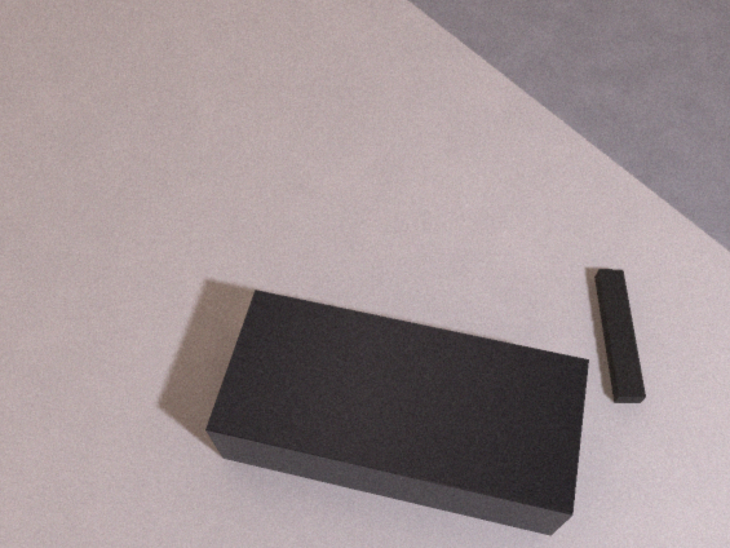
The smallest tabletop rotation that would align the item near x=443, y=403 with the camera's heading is 75 deg.
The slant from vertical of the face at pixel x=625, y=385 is 90 deg.
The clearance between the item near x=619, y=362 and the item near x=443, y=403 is 0.031 meters.
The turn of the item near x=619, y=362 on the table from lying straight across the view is 89 deg.
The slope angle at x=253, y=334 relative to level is 0 deg.
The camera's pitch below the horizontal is 60 deg.
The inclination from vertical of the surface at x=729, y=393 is 90 deg.
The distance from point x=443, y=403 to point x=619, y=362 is 0.141 meters.
